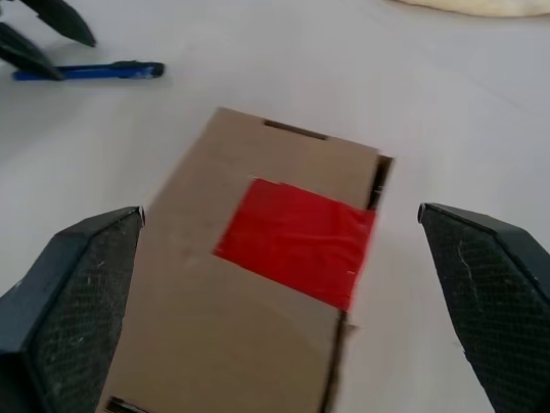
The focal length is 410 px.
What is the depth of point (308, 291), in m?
0.147
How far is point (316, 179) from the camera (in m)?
0.185
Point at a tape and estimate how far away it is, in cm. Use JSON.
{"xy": [296, 239], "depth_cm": 16.1}
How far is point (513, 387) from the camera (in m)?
0.066
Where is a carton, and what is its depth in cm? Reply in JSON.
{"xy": [221, 350], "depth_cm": 13.3}
